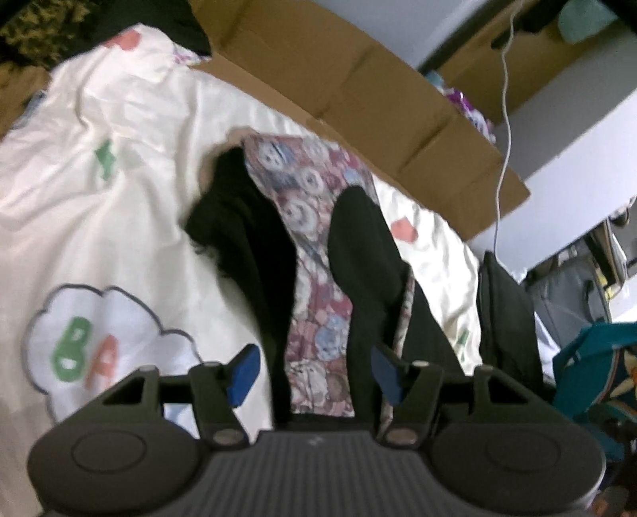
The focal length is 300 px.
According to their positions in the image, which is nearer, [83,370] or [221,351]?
[83,370]

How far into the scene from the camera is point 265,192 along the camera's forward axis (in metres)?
0.26

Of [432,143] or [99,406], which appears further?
[432,143]

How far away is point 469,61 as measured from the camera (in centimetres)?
58.1

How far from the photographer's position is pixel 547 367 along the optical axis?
0.52 meters

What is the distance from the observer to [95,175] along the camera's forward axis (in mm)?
207

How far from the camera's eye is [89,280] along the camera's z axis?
17.2 cm

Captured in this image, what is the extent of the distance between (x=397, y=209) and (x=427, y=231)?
0.08 m

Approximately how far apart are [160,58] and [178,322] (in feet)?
1.40

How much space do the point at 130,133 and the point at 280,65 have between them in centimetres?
43.1

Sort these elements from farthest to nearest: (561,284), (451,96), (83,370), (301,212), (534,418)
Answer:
(561,284) → (451,96) → (301,212) → (83,370) → (534,418)

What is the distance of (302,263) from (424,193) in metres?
0.47

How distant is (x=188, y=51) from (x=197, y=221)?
1.376 ft

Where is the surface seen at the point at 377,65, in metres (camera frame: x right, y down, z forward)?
(0.133, -0.437, 0.464)

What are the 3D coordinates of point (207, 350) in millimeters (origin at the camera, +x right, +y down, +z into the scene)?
(-78, 52, 202)

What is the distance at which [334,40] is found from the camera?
0.45m

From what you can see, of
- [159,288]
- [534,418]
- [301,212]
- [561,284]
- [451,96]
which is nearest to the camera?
[534,418]

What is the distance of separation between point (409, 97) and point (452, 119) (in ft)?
0.33

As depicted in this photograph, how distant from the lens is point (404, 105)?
0.51 meters

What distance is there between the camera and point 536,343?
20.58 inches

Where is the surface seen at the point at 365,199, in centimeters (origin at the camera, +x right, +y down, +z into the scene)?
(6.9, -10.3, 36.2)

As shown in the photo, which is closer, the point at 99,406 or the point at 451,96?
the point at 99,406

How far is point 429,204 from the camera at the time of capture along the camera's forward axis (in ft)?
1.98
